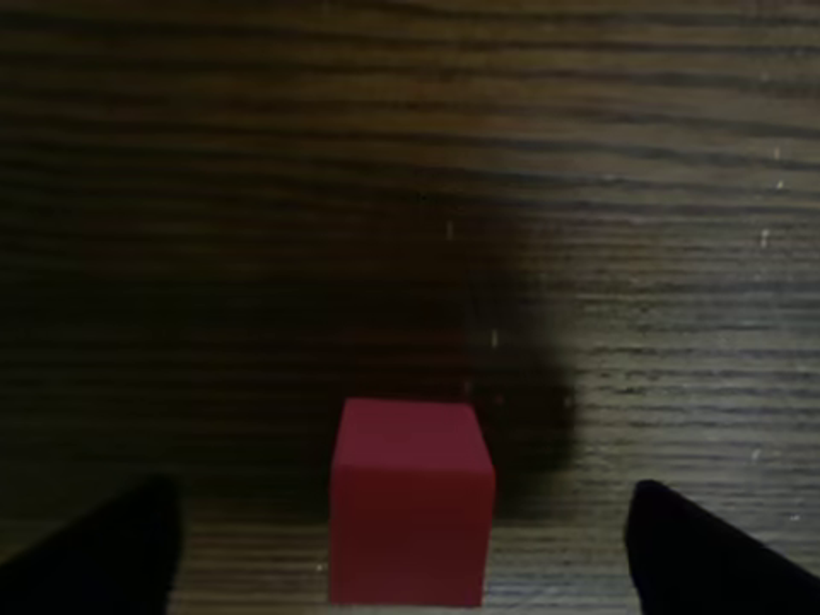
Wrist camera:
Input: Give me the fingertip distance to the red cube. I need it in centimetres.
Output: ~1.3 centimeters
